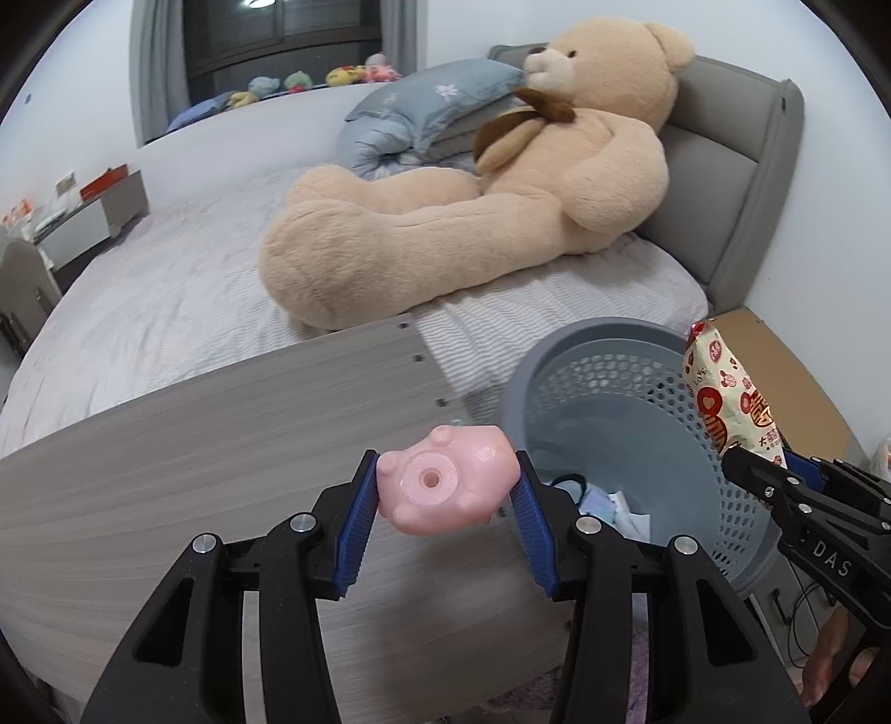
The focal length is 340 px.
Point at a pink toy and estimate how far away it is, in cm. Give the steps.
Pixel: (450, 481)
Edges: (379, 494), (517, 460)
Span in pixels = √((517 − 379)² + (494 − 460)²) = 142 px
Actual span ≈ 4.4 cm
Distance from the camera = focal length × actual span ÷ span in pixels = 340 × 4.4 ÷ 142 = 10.5 cm
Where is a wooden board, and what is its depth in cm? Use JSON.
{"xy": [446, 622], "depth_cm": 15.0}
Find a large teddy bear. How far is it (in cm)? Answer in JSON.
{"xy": [351, 252], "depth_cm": 35.3}
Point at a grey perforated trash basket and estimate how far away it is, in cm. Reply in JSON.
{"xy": [598, 403], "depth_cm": 34.8}
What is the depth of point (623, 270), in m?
0.63
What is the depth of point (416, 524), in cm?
9.5
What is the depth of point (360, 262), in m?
0.36
